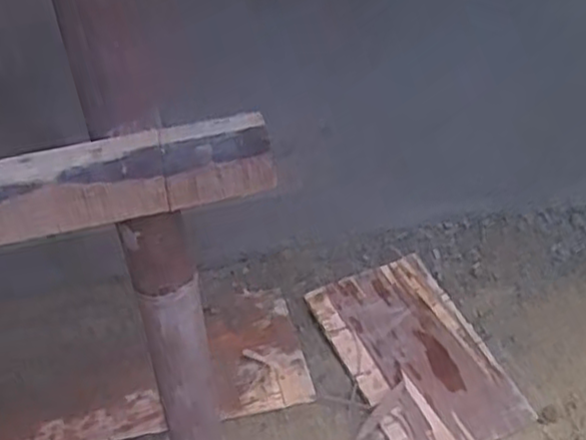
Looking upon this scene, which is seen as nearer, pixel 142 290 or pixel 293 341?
pixel 142 290

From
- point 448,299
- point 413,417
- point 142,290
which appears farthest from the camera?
point 448,299

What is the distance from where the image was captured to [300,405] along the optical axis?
1.449 m

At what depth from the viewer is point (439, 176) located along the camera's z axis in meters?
1.732

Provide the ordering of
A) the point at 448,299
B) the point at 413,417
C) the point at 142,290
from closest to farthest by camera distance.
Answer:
the point at 142,290 < the point at 413,417 < the point at 448,299

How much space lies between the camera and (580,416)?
4.783ft

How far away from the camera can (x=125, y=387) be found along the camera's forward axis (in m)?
1.523

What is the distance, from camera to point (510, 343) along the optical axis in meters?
1.591

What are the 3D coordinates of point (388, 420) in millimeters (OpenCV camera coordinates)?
(186, 392, 1427)

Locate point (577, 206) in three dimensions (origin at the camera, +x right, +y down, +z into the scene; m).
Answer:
(0.694, -0.030, 1.833)

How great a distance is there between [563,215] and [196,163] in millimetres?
1447

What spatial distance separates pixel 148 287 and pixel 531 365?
3.733 feet

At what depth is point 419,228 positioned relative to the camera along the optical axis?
174.9 cm

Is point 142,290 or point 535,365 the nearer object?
point 142,290

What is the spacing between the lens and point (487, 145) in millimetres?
1754

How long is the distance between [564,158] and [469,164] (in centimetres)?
29.7

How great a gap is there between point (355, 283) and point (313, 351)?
0.202 meters

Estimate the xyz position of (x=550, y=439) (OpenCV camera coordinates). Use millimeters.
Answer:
(490, 418, 1406)

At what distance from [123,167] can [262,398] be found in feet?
3.244

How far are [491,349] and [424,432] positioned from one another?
0.265m

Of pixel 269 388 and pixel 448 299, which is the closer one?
pixel 269 388

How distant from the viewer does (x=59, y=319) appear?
154.7 cm

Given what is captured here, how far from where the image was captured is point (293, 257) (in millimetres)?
1701
